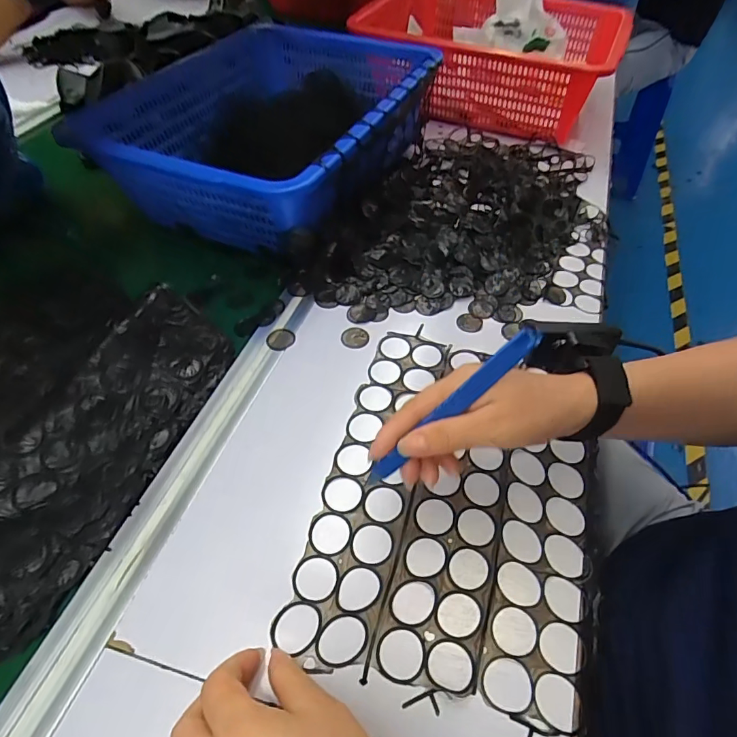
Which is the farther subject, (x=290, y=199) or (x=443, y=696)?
(x=290, y=199)

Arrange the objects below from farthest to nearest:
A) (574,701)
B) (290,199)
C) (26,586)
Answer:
(290,199)
(26,586)
(574,701)

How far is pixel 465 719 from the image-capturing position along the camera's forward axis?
0.26 m

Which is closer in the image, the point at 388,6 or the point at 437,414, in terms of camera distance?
the point at 437,414

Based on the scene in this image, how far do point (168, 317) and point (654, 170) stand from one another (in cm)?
240.2

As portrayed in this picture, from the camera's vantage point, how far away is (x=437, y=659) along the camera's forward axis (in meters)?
0.28

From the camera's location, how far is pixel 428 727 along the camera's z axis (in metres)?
0.26

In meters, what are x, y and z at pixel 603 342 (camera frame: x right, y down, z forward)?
(0.170, -0.018, 0.321)

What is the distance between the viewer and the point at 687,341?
1.43 meters

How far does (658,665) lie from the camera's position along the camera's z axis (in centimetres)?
24.2

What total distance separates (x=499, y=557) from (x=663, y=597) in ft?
0.36

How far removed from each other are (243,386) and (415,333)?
6.90 inches

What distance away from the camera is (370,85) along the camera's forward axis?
67.2 centimetres

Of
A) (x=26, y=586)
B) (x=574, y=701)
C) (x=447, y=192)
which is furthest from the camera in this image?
(x=447, y=192)

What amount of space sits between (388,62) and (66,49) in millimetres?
633

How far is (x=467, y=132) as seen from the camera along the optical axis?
0.72m

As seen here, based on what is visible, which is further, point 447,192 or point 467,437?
point 447,192

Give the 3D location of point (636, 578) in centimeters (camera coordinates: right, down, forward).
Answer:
(20.8, 16.2, 32.7)

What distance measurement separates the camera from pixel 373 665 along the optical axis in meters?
0.28

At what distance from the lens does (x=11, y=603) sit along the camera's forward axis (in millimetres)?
317

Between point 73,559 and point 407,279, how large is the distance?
0.39 metres

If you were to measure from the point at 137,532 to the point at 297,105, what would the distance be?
61.2cm

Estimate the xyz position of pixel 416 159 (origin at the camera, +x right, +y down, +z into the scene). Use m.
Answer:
(0.068, -0.283, 0.650)
